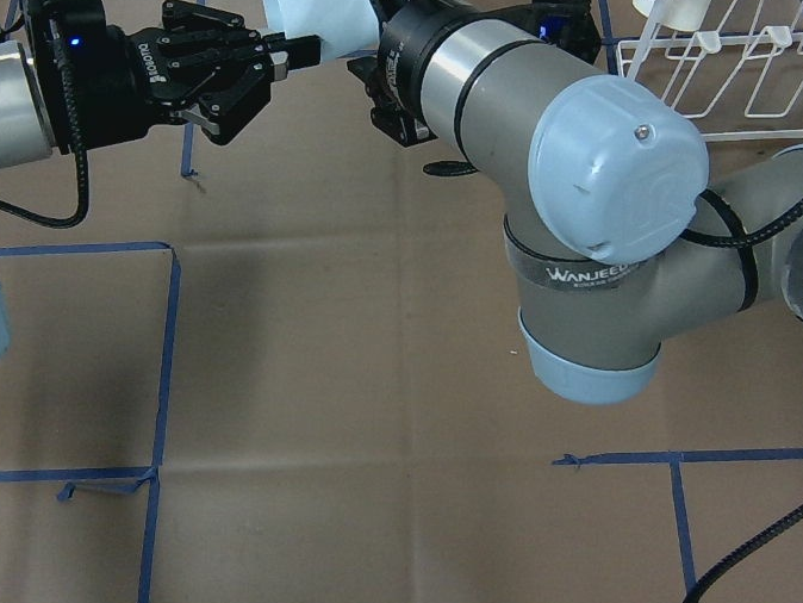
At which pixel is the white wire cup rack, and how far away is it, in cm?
(773, 58), 94.7 cm
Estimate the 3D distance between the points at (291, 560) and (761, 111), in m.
0.680
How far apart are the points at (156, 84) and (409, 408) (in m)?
0.415
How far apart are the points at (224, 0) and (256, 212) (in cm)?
30.6
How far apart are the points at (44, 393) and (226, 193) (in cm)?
27.8
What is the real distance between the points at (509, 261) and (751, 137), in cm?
30.2
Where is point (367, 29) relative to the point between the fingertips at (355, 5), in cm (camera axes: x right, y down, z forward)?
0.9, 2.2, -1.6
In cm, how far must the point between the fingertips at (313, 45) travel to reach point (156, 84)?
11.6
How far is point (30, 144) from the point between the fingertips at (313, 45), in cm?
19.9
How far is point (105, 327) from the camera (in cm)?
86.5
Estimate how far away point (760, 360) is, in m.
0.810
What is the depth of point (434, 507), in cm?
76.9
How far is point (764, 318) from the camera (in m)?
0.828
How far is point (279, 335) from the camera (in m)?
0.845
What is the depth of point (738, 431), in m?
0.780
